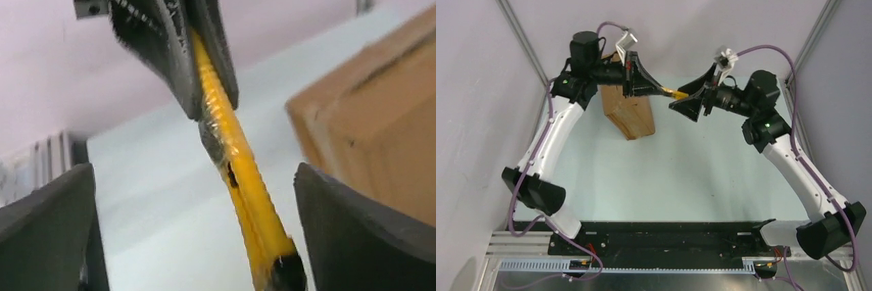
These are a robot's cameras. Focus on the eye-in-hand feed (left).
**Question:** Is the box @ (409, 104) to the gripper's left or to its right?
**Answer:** right

